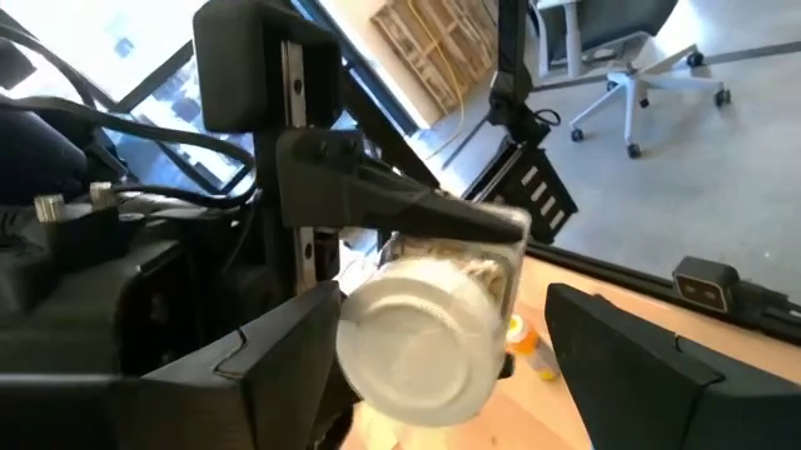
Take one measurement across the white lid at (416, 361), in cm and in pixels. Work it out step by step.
Real size ≈ 4.8 cm
Edges: (405, 422), (437, 260)
Size in pixels = sqrt((437 - 405)^2 + (422 - 260)^2) = 165 px
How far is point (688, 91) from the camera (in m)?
1.88
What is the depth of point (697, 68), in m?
1.95
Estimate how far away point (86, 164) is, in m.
0.15
